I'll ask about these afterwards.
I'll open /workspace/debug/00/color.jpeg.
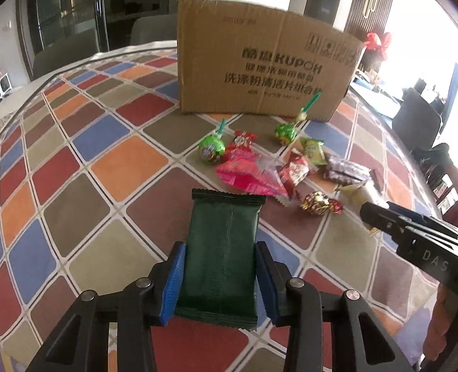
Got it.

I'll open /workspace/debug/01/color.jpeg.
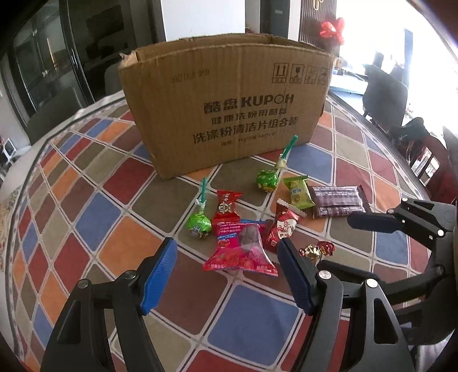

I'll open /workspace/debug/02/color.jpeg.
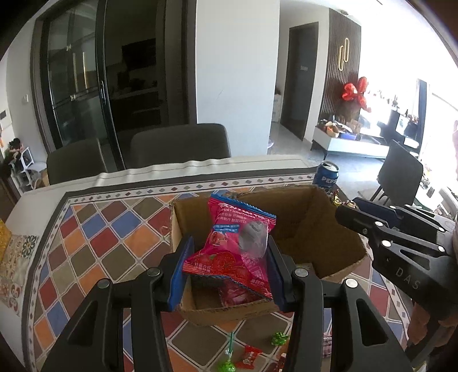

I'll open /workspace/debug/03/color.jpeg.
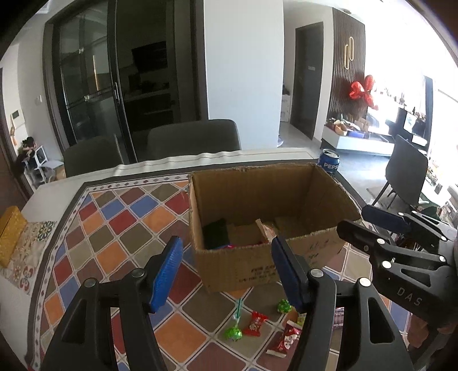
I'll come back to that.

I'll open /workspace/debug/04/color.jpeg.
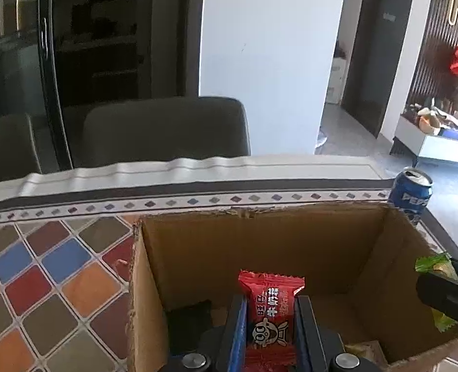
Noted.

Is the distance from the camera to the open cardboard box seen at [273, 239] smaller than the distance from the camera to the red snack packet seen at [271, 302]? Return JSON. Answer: {"answer": false}
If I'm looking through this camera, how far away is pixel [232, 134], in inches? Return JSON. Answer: {"answer_in": 25.6}
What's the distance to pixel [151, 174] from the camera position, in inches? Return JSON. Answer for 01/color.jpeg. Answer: {"answer_in": 9.0}
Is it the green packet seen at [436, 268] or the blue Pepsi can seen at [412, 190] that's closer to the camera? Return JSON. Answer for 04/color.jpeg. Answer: {"answer": "green packet"}
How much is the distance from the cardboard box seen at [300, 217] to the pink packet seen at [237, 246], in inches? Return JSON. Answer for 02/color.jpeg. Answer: {"answer_in": 9.9}
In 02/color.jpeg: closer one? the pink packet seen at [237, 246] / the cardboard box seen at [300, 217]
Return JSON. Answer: {"answer": "pink packet"}
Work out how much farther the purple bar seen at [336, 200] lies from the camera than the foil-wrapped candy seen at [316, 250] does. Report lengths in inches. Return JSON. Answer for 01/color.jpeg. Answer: {"answer_in": 1.6}
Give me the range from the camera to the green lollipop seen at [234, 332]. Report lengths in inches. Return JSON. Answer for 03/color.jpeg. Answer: {"answer_in": 7.7}
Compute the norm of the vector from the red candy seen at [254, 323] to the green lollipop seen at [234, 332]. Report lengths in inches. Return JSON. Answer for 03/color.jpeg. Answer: {"answer_in": 1.4}
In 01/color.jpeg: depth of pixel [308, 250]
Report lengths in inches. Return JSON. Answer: {"answer_in": 5.7}
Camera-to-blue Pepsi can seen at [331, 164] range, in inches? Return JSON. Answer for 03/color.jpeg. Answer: {"answer_in": 16.6}
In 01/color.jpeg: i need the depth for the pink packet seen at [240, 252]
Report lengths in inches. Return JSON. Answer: {"answer_in": 5.1}
